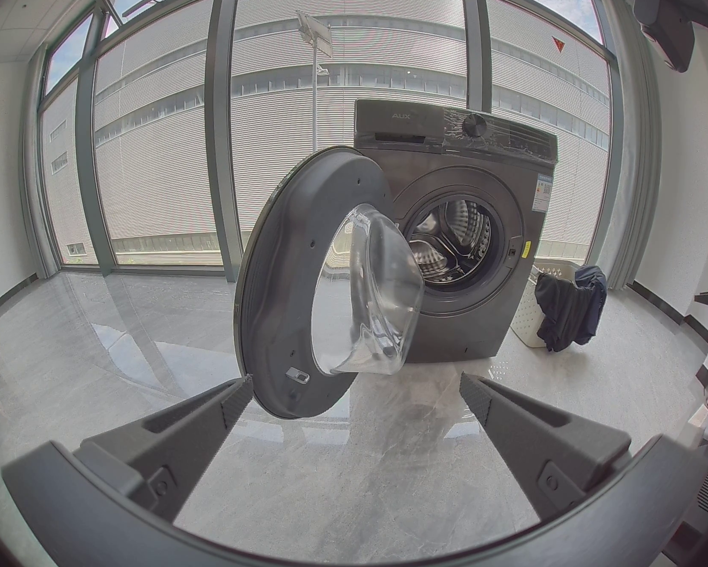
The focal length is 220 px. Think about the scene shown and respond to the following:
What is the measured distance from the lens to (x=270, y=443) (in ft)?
1.76

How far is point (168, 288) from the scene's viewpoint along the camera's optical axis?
1.24 meters

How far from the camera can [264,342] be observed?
0.20 meters

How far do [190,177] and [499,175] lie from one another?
5.460 ft

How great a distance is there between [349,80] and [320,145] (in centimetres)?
41.4

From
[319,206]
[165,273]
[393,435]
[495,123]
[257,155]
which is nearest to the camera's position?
[319,206]

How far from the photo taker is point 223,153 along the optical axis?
1.03 metres

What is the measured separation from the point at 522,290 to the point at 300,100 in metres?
1.41

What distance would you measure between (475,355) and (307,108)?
148.2 cm

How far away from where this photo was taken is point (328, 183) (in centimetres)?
22.3

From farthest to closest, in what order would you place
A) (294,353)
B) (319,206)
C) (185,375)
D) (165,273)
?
1. (165,273)
2. (185,375)
3. (294,353)
4. (319,206)

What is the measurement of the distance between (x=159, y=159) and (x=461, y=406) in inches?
85.11

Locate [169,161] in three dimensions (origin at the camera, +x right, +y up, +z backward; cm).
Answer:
(-125.8, 80.8, -108.5)

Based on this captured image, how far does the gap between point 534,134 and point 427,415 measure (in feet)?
2.89

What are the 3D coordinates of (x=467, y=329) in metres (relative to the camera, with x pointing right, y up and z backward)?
(0.399, -0.166, -0.728)

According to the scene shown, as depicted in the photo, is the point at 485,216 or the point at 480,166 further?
the point at 485,216

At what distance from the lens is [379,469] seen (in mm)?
490

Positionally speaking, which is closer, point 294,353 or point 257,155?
point 294,353

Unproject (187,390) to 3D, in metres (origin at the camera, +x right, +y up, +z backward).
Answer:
(-0.597, -0.399, -0.644)

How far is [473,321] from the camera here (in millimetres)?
709

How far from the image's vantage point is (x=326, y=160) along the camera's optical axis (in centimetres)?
23.3

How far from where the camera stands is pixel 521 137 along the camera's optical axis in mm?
423

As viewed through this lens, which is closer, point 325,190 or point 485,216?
point 325,190
